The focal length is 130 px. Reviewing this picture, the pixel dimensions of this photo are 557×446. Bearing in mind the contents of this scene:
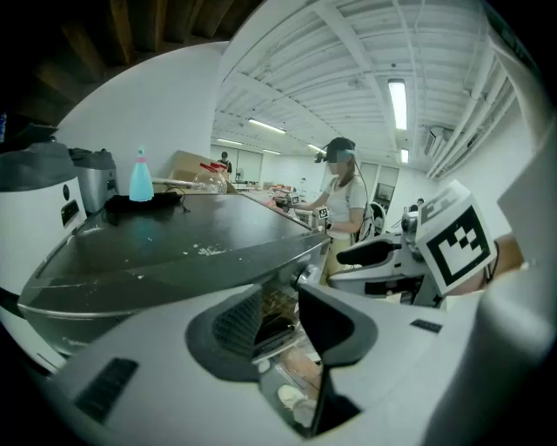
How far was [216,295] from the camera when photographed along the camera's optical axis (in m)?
0.082

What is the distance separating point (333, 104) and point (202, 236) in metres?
3.172

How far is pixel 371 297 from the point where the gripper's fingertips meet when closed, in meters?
0.102

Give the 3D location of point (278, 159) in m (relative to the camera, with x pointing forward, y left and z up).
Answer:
(5.871, 0.003, 2.892)

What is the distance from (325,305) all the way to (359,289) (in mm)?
90

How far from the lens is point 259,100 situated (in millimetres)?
2333

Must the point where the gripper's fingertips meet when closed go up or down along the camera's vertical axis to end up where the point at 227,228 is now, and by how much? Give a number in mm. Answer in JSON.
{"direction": "up", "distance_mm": 36}

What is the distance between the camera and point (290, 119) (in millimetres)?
3151

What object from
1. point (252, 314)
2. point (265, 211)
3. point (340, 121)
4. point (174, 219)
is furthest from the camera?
point (340, 121)

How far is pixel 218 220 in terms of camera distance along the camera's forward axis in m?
0.299

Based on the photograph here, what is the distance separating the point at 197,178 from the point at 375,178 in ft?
19.164

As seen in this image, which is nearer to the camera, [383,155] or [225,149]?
[383,155]

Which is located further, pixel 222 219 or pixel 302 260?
pixel 222 219

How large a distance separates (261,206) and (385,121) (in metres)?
3.297

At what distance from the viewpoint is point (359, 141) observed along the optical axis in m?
3.321

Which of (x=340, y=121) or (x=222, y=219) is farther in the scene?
(x=340, y=121)

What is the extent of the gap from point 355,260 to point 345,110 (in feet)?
10.626

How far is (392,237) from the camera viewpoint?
15.8 cm

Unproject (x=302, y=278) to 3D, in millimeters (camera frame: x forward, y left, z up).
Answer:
(226, -43, -105)

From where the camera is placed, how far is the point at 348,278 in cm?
13.5

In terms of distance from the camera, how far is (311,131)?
3638 millimetres

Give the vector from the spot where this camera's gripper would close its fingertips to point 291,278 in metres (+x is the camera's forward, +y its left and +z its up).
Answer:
(0.106, -0.015, -0.047)

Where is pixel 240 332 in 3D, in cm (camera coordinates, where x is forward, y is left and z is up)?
(7.7, 2.8, -8.3)

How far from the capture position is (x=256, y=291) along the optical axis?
9.8 centimetres

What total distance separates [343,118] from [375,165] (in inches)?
119.34

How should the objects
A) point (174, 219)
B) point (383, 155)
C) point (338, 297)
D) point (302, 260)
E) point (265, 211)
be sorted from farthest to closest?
1. point (383, 155)
2. point (265, 211)
3. point (174, 219)
4. point (302, 260)
5. point (338, 297)

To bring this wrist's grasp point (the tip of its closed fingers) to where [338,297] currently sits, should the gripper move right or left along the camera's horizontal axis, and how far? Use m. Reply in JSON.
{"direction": "right", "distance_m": 0.029}
